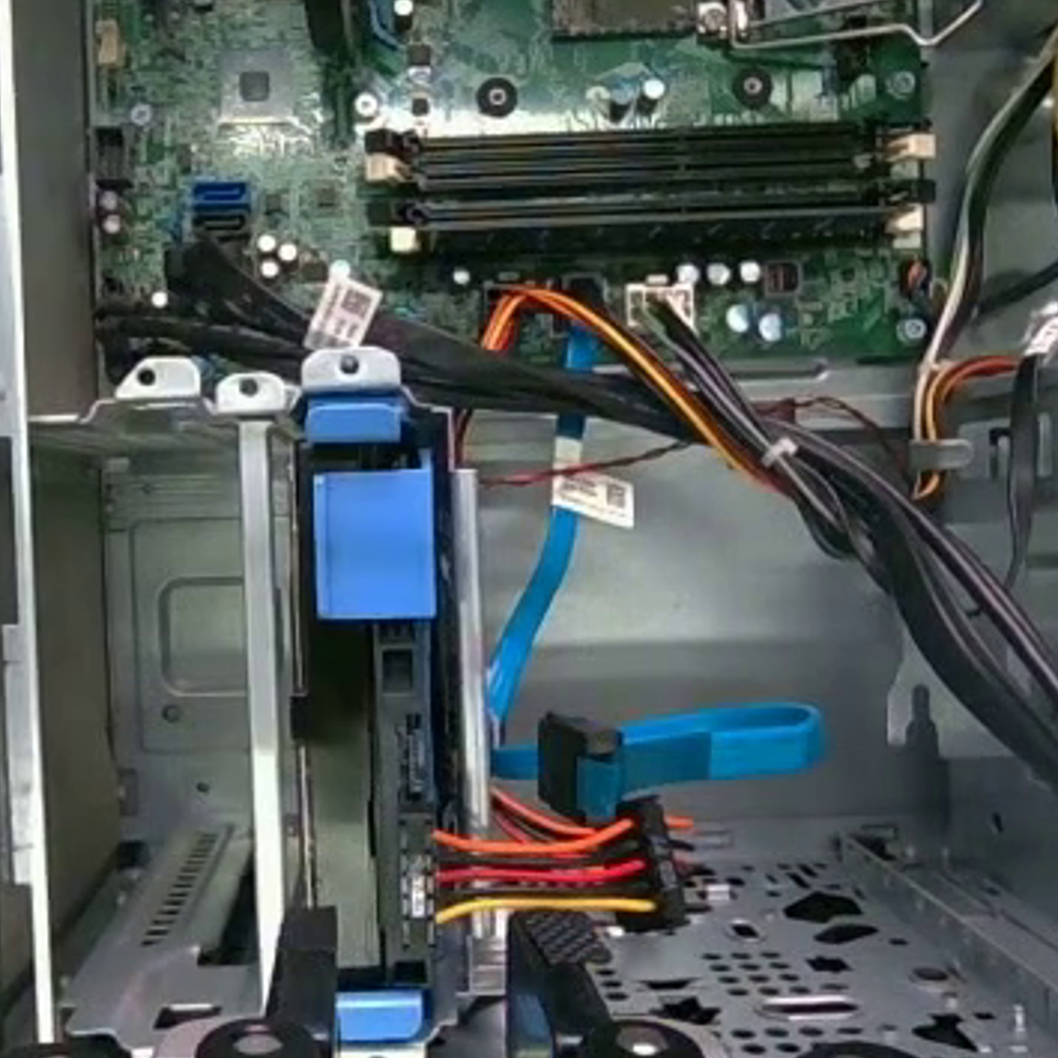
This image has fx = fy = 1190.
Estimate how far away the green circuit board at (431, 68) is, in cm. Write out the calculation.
Real span ≈ 24.4 cm
Endpoints: (97, 68), (922, 68)
Span in pixels = 922 - 97 = 825 px
Distance from the camera = focal length × real span / span in pixels = 1190 × 24.4 / 825 = 35.2 cm
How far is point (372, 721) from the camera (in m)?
0.219
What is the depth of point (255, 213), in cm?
35.2
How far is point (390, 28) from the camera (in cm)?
35.0
